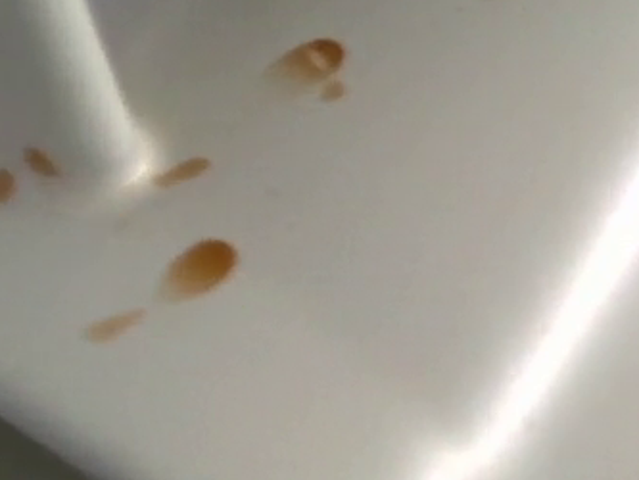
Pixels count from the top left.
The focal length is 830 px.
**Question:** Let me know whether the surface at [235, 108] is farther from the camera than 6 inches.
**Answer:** no

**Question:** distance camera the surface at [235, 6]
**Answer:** 3 inches

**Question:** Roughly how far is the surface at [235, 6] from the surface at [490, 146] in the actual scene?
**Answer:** 1 inch

